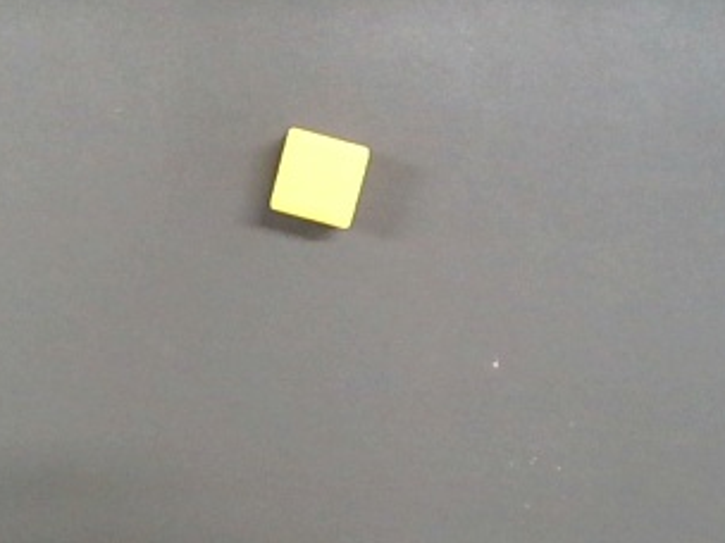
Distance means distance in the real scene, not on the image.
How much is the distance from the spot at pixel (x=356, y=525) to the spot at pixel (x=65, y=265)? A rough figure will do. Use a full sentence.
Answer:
A string stretched from the spot at pixel (x=356, y=525) to the spot at pixel (x=65, y=265) would measure 0.27 m.
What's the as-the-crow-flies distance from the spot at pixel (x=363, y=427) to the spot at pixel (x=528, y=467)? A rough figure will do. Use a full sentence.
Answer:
The spot at pixel (x=363, y=427) and the spot at pixel (x=528, y=467) are 0.12 m apart.
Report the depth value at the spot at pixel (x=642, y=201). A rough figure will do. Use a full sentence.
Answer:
By my estimate, the spot at pixel (x=642, y=201) is 0.62 m from the camera.
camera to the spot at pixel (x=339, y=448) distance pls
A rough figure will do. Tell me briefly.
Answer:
The spot at pixel (x=339, y=448) sits 0.63 m from the camera.
